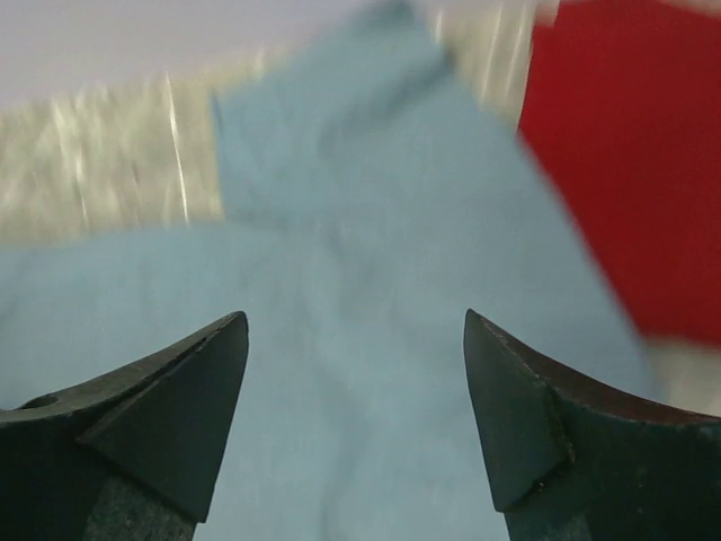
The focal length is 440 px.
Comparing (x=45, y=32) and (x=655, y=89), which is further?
(x=45, y=32)

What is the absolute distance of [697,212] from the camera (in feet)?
0.871

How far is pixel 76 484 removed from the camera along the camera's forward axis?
0.209 feet

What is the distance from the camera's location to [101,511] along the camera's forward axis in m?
0.071

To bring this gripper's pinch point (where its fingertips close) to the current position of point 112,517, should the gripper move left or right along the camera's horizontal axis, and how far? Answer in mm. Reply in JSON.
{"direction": "left", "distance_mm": 38}

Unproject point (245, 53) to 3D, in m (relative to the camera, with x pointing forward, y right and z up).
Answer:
(0.374, -0.105, 0.182)

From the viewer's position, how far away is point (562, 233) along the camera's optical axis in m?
0.293

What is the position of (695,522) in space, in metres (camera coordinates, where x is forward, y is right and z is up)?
(0.047, 0.035, -0.027)

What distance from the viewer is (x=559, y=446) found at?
0.073 m

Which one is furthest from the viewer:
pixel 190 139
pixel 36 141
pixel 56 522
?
pixel 36 141

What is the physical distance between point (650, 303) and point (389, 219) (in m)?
0.178

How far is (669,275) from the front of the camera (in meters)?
0.263

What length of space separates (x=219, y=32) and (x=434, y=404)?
33.6 cm

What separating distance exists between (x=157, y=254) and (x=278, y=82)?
17.6cm

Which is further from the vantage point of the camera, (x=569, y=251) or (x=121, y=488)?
(x=569, y=251)

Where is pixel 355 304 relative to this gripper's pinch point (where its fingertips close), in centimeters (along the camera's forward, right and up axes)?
(17.9, -0.5, -0.9)

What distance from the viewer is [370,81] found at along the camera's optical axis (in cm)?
35.0

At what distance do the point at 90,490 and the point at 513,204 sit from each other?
289mm

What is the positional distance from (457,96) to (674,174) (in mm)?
154

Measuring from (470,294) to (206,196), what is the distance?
0.227 metres

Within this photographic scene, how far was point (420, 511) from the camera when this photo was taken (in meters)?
0.298

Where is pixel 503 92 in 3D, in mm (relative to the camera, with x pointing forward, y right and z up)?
(326, 99, 129)

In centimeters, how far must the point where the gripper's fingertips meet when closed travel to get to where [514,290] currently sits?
18.6

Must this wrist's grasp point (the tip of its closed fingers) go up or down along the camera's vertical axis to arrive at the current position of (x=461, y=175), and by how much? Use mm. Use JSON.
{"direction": "up", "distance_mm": 86}

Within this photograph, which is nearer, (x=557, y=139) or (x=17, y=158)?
(x=557, y=139)

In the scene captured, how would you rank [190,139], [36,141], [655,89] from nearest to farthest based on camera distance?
[655,89] → [190,139] → [36,141]

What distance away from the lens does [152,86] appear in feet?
1.296
